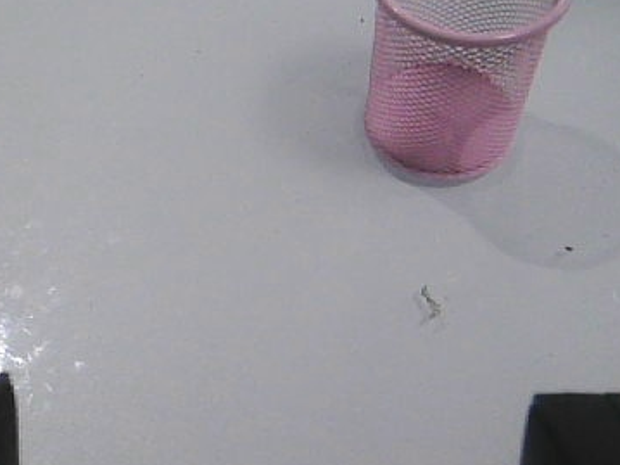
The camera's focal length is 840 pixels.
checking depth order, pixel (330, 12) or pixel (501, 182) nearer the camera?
pixel (501, 182)
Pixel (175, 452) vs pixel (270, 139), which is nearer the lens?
pixel (175, 452)
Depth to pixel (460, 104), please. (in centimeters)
~39.4 cm
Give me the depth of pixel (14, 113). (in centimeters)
~46.3 cm
